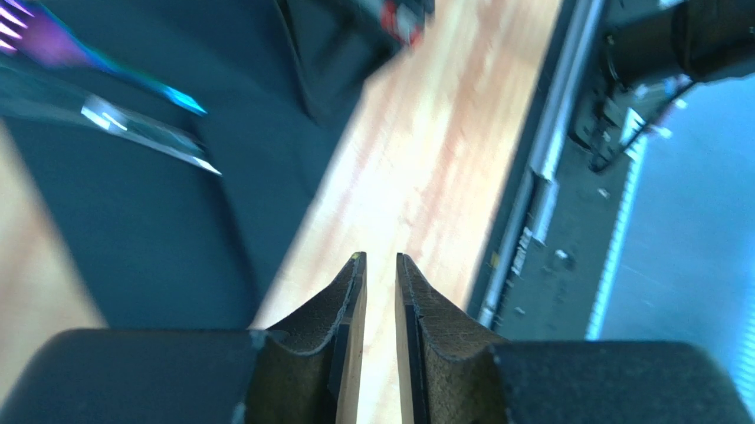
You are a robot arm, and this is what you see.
> If I push the pale grey knife at pixel x=133, y=126 from its left side, will it move toward the centre or away from the centre of the photo?
toward the centre
> Which way should the camera pan to bring the pale grey knife at pixel x=133, y=126 to the centre of the view, left or right?
left
